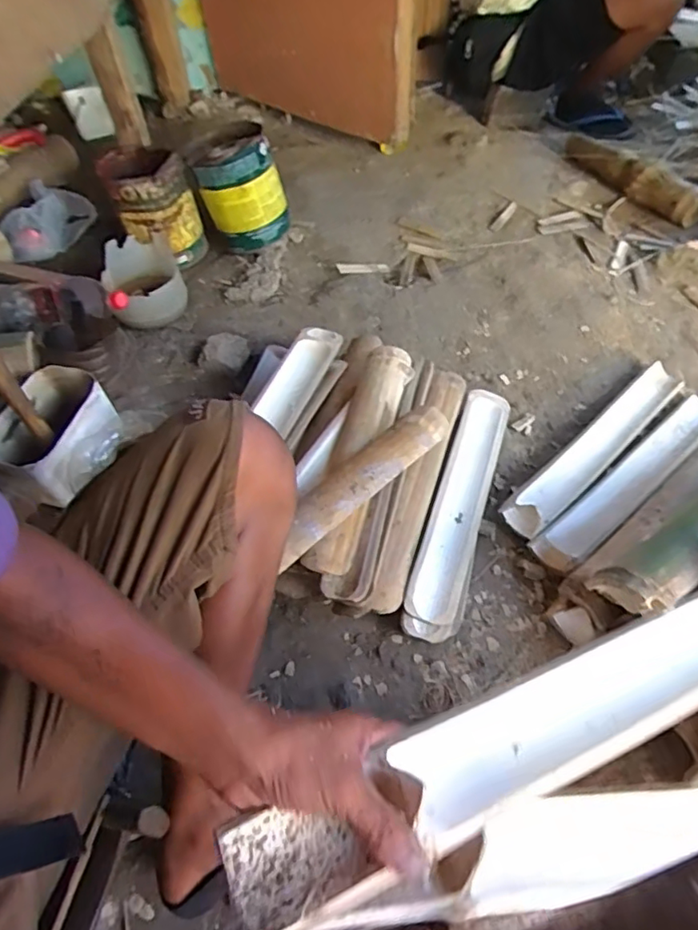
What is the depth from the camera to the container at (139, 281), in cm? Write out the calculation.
Edge pixels: (154, 234), (153, 329)
Physical size across the view: about 19.4 cm
Size in the image = sqrt((154 - 153)^2 + (329 - 234)^2) = 95 px
Focal length: about 560 px
Distance = focal length * physical size / size in the image = 560 * 19.4 / 95 = 114.4 cm
